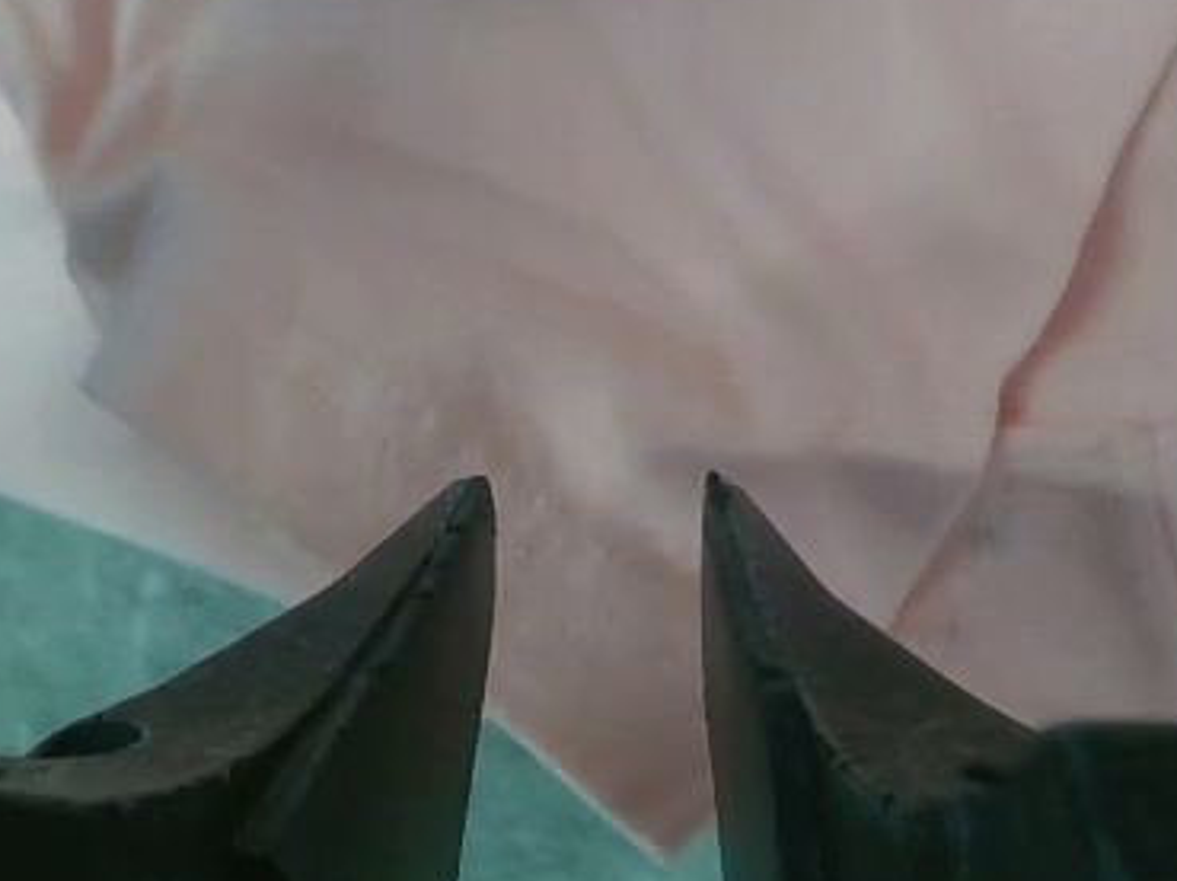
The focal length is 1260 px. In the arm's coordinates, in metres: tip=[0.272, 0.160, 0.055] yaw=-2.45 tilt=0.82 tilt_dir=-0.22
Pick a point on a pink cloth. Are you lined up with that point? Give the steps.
Pink cloth: pixel (990, 75)
Where the gripper would land, going straight down: (756, 422)
Error right in the picture ≈ 0.030 m
Error up in the picture ≈ 0.049 m
Picture right, in the arm's axes = (cos(yaw), sin(yaw)) = (cos(-2.45), sin(-2.45)) = (-0.770, -0.638)
Picture up, in the arm's axes = (-sin(yaw), cos(yaw)) = (0.638, -0.770)
Move = error right × picture right + error up × picture up = 0.030 × (-0.770, -0.638) + 0.049 × (0.638, -0.770) = (0.008, -0.057) m
Target = tip + move = (0.272, 0.160) + (0.008, -0.057) = (0.280, 0.103) m
Distance to move = √(0.008² + (-0.057)²) = 0.058 m
Lined up (within 0.02 m)? 0.058 ≥ 0.02, so no
